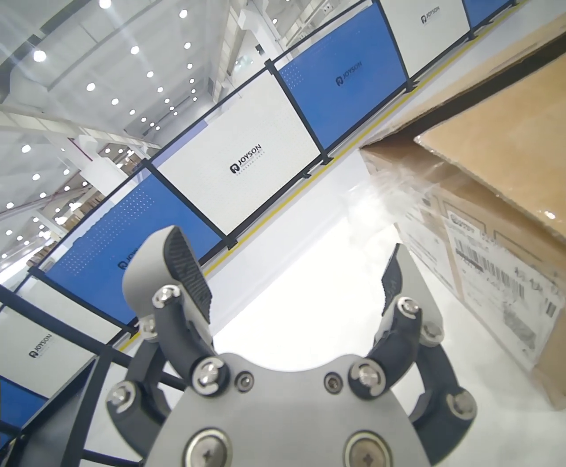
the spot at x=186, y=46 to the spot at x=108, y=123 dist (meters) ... 3.12
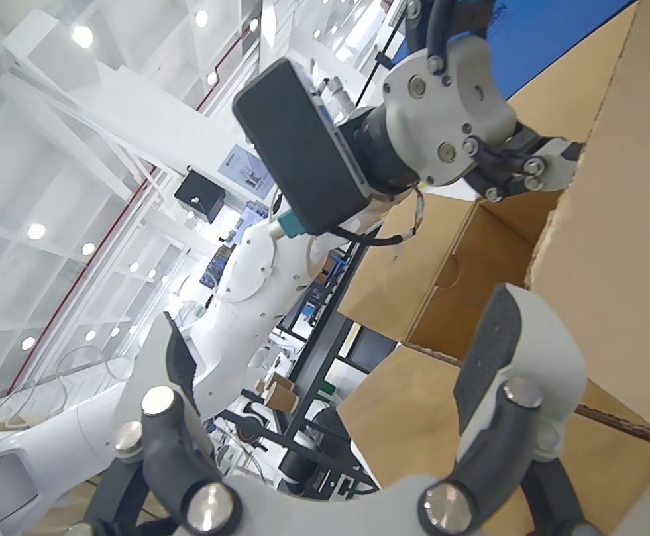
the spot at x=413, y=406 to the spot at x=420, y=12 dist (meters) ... 0.30
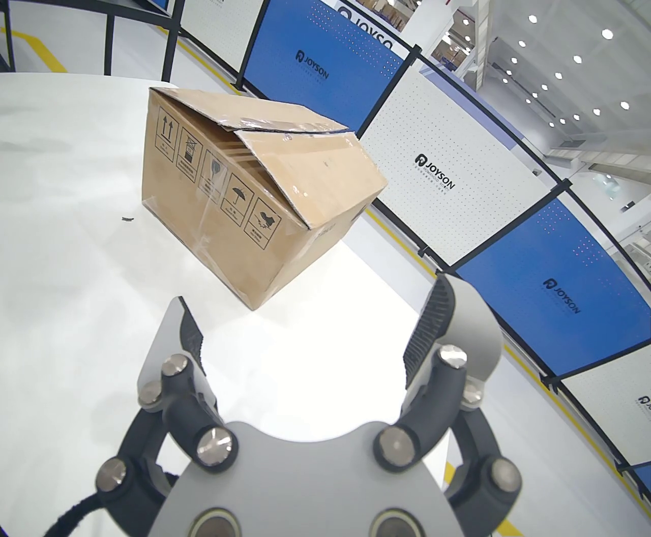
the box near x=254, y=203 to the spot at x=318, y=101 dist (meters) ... 2.63
